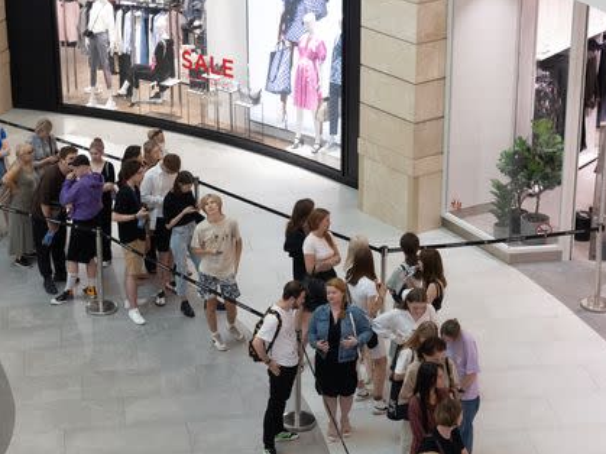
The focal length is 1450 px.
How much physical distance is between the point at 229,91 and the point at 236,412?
7236 mm

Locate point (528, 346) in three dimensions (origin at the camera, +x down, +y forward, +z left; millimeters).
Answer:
(1108, 13699, -2093)

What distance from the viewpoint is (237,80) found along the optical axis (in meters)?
18.9

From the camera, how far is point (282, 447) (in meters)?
12.0

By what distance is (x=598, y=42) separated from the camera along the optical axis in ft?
55.8

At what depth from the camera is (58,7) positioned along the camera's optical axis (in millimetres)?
19909

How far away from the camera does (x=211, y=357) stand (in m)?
13.5

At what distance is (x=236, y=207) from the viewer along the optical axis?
17.0 m

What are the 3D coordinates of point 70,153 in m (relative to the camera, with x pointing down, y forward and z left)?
(-0.73, 14.46, 2.34)

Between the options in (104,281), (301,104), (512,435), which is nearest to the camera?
(512,435)

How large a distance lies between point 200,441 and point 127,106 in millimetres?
8790

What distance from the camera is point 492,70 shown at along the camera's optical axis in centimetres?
1593

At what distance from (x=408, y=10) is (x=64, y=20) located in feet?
20.9

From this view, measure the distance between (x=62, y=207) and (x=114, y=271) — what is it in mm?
1434

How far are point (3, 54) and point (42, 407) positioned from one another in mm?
8529

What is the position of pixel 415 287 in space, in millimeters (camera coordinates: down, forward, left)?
(477, 11646, -894)

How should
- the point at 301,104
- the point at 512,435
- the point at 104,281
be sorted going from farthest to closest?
the point at 301,104 → the point at 104,281 → the point at 512,435

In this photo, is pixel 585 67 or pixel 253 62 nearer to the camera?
pixel 585 67

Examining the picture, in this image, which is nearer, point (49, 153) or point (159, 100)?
point (49, 153)

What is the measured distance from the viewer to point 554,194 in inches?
624

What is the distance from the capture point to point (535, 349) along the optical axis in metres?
13.6

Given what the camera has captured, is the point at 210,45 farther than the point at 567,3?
Yes

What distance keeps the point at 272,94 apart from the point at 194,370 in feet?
19.7
